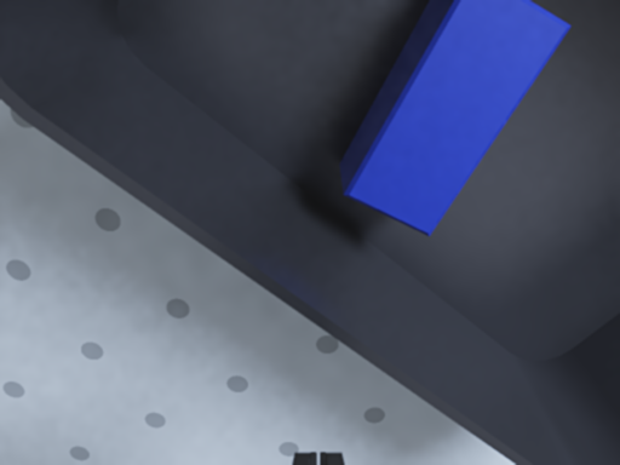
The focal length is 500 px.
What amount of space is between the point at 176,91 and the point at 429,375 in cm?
13.7

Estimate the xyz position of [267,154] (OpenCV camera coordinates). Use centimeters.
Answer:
(-1.7, -3.2, 20.0)

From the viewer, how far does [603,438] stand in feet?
0.646

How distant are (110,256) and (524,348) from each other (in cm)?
19.9

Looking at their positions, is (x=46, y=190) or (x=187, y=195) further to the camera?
(x=46, y=190)

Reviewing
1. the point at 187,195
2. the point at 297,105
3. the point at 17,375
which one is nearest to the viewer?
the point at 187,195

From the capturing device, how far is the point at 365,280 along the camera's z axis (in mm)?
177

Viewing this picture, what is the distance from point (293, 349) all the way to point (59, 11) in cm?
17.2

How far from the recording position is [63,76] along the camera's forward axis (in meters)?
0.133

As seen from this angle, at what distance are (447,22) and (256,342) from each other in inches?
6.53

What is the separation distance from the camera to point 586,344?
0.766 ft

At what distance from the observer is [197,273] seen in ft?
0.746

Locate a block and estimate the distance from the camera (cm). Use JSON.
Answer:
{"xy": [446, 104], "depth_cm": 15.4}

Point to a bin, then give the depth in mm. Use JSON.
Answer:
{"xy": [273, 204], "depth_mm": 171}

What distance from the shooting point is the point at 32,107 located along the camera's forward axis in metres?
0.113

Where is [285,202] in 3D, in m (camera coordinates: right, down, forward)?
(-0.009, -0.011, 0.180)

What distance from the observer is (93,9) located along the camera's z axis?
6.28 inches

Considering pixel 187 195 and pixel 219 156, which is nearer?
pixel 187 195

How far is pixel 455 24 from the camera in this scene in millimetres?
144
